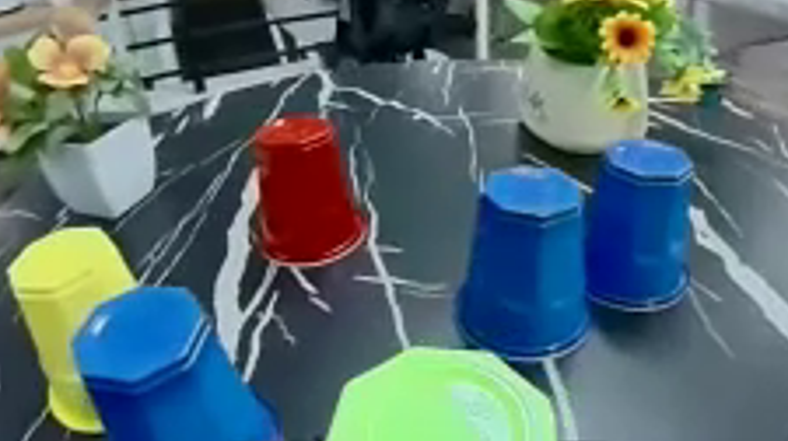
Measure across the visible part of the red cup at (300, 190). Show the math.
Physical span ≈ 5.4 cm
Edge pixels: (260, 193), (347, 187)
Span in the image = √((347 - 260)² + (193 - 187)²) = 87 px
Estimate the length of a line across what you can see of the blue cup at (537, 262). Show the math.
Physical span ≈ 5.3 cm
Edge pixels: (471, 262), (583, 262)
Span in the image = 583 - 471 = 112 px
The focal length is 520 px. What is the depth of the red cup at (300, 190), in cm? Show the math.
Depth = focal length · physical span / span in the image = 520 · 5.4 / 87 = 32.3 cm
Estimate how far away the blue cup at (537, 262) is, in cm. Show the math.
Depth = focal length · physical span / span in the image = 520 · 5.3 / 112 = 24.6 cm
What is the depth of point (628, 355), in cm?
25.3
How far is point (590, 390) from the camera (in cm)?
23.5
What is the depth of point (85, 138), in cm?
34.9
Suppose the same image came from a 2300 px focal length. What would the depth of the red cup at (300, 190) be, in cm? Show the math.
Depth = focal length · physical span / span in the image = 2300 · 5.4 / 87 = 142.8 cm
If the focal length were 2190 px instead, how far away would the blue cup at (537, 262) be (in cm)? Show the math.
Depth = focal length · physical span / span in the image = 2190 · 5.3 / 112 = 103.6 cm
